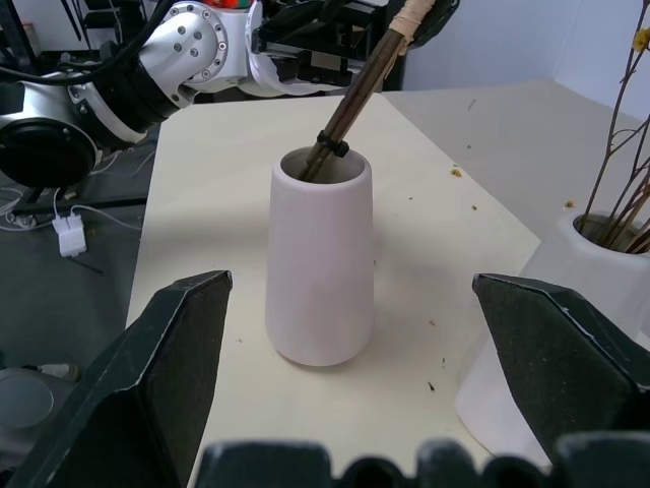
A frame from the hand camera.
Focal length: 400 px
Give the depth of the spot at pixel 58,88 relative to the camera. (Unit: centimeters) That's 28.7 centimeters.
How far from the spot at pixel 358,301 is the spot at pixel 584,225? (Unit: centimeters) ~12.8 centimeters
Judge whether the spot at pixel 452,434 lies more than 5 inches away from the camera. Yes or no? Yes
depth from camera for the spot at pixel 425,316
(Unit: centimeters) 31.8 centimeters or so.
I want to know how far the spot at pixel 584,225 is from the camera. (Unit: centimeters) The depth is 18.7 centimeters.
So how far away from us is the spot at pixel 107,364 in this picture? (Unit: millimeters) The depth is 61 millimeters.
